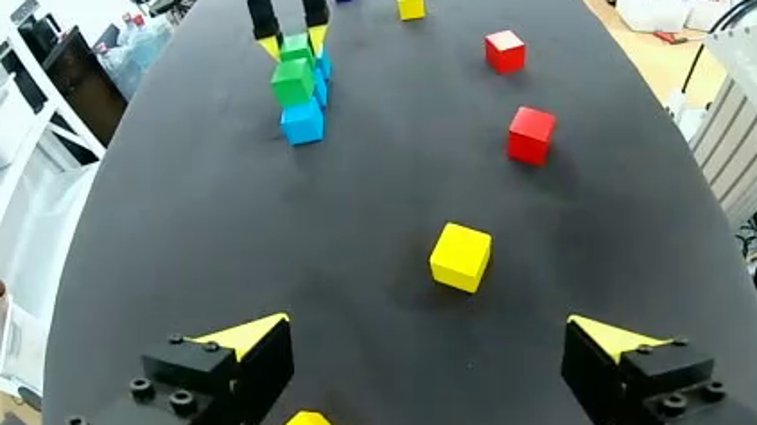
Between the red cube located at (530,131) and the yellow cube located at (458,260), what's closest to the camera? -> The yellow cube.
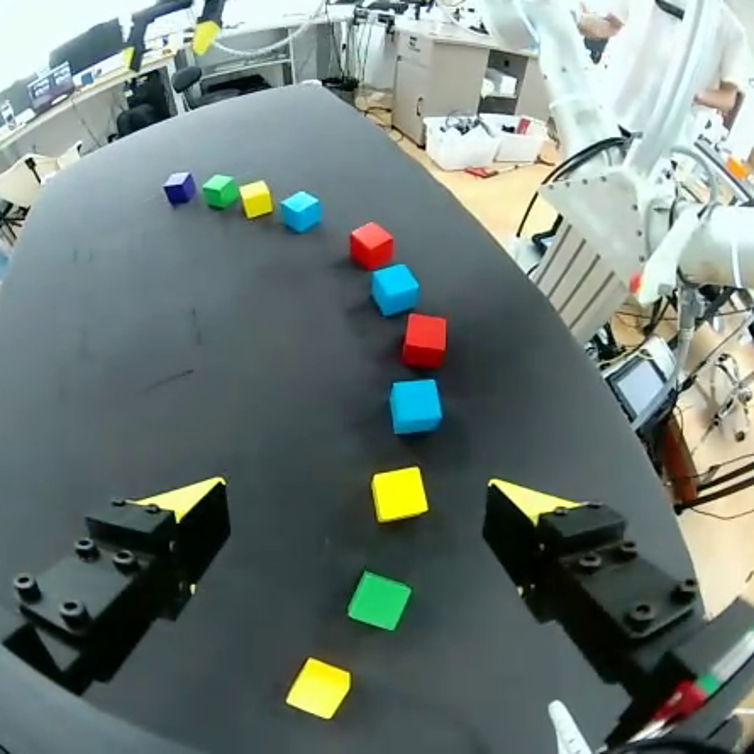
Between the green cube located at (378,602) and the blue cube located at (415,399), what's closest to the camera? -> The green cube.
